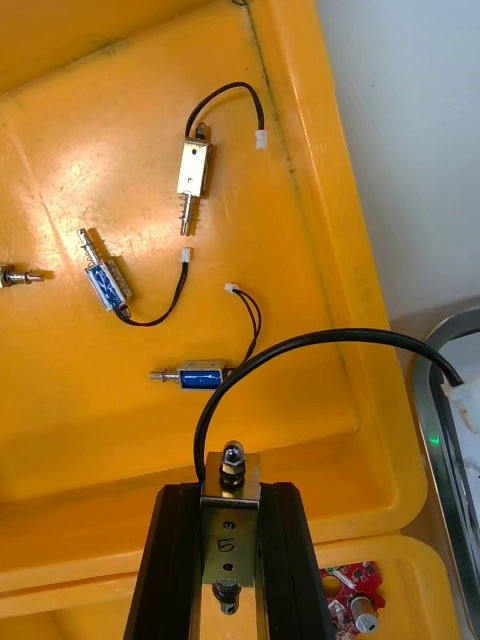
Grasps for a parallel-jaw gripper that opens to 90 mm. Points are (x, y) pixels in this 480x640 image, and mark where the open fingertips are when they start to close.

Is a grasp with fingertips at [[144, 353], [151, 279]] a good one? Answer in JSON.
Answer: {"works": true}

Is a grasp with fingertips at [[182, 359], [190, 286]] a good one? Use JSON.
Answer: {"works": false, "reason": "misses"}

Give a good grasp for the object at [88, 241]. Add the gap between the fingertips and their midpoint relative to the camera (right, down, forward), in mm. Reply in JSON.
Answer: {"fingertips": [[109, 227], [140, 341]], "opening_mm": 76, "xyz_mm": [-67, -15, 251]}

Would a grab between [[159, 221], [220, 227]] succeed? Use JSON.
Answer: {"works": true}

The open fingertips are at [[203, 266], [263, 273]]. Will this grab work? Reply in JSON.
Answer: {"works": false, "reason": "misses"}

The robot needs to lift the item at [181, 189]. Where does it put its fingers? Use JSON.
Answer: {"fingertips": [[164, 183], [224, 195]]}

